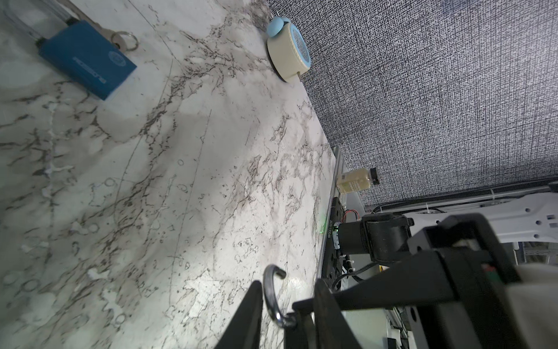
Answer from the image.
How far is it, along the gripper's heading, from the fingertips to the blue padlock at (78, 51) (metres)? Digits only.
0.084
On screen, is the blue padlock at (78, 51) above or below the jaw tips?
above
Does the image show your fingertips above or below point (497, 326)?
above
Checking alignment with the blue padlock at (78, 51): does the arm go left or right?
left
